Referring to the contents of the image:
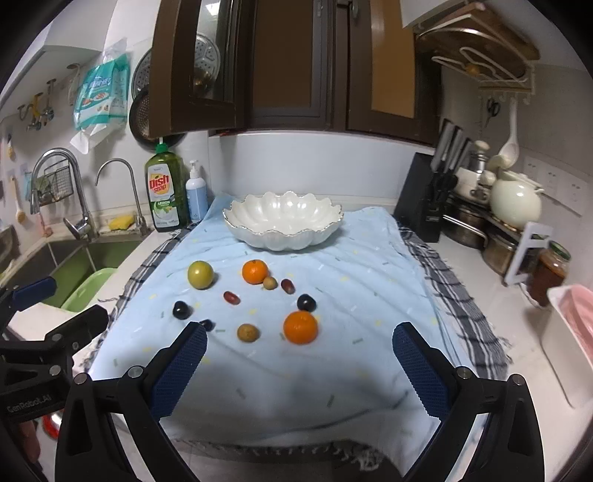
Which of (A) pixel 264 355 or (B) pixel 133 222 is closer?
(A) pixel 264 355

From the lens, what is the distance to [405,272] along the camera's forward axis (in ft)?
1.39

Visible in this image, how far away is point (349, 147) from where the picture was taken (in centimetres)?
60.7

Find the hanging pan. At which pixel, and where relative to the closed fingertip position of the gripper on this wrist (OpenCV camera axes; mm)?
[138,115], offset (-477, -448, 320)

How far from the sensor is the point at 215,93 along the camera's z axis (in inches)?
18.83

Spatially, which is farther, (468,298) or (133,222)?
(133,222)

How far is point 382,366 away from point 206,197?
60.3 centimetres

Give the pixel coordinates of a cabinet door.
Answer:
(193, 66)

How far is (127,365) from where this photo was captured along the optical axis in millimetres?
218

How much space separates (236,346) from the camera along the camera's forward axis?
277mm

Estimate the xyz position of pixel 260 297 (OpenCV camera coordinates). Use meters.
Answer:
(-0.063, 0.068, 0.363)

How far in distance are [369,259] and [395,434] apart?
0.35 m

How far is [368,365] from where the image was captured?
24.9 cm

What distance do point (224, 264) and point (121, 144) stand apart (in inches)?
23.56

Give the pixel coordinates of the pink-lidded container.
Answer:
(572, 333)

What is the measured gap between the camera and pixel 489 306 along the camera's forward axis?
333 mm

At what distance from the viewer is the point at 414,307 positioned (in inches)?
13.39

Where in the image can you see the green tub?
(86, 285)

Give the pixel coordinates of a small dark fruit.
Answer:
[206,324]

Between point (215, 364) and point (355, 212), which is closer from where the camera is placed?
point (215, 364)

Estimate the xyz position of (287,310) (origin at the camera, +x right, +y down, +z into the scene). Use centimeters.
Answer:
(-1.9, 8.4, 33.9)

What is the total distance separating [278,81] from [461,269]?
79.4 centimetres
